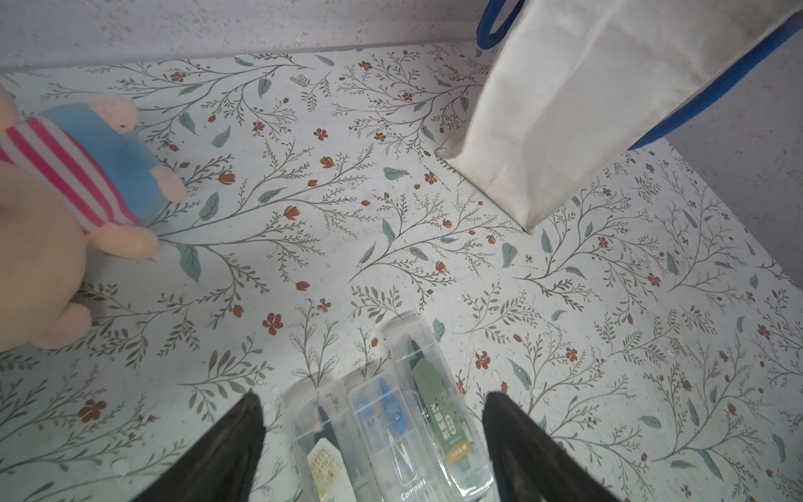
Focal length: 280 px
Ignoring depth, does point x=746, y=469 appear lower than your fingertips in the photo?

Yes.

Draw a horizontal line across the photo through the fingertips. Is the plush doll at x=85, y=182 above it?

Yes.

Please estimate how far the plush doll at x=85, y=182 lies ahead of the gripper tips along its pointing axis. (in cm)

Approximately 12.5 cm.

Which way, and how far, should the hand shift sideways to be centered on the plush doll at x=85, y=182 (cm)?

Left 20.0 cm.

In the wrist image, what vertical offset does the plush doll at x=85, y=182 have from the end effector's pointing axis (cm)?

Up 4.0 cm.

